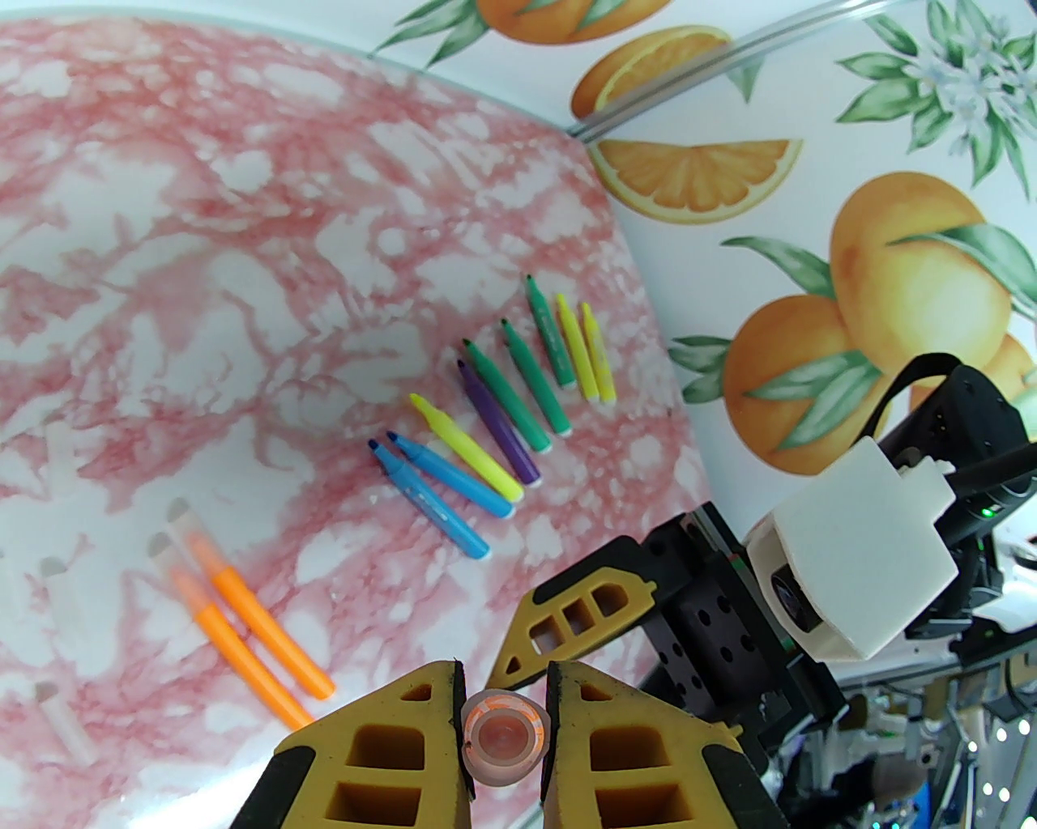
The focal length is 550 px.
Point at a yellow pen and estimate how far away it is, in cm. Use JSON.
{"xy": [581, 361], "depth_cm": 56.0}
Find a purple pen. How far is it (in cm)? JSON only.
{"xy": [476, 389], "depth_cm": 43.6}
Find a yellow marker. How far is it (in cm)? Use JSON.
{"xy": [441, 421], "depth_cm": 39.2}
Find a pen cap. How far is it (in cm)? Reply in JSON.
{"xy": [164, 554], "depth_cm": 23.2}
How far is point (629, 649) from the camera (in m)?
0.51
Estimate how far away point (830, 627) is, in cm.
8.8
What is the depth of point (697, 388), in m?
0.81
